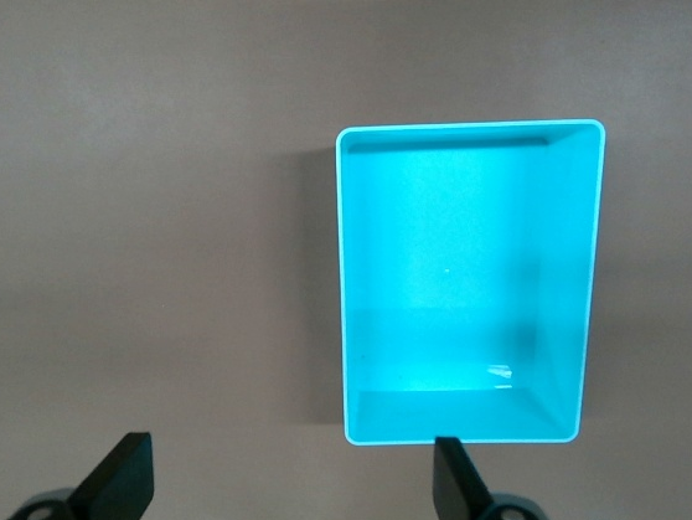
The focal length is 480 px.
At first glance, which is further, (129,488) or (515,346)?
(515,346)

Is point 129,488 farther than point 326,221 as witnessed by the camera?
No

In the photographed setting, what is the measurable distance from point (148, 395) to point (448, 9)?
20.91 inches

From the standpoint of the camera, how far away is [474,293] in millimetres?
534

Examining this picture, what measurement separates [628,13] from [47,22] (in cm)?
57.7

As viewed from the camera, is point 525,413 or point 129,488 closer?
point 129,488

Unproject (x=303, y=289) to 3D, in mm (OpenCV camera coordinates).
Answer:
(-48, 33, 530)

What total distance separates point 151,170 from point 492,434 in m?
0.44

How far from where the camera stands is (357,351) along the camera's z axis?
1.786 feet

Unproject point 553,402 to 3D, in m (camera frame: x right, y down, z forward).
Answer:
(0.218, 0.151, 0.507)

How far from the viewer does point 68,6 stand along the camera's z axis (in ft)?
1.56

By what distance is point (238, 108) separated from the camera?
1.616 ft

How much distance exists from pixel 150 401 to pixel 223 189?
26.7 centimetres

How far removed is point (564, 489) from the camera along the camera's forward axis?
1.895 feet

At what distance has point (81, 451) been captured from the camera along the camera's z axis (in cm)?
56.8

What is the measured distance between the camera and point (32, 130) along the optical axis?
0.50 meters

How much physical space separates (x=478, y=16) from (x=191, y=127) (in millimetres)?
308

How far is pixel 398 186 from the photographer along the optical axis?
509 millimetres

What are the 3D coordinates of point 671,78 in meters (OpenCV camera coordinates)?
(0.323, -0.180, 0.488)

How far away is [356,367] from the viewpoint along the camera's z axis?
0.55 m

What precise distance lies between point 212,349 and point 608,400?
1.506 ft
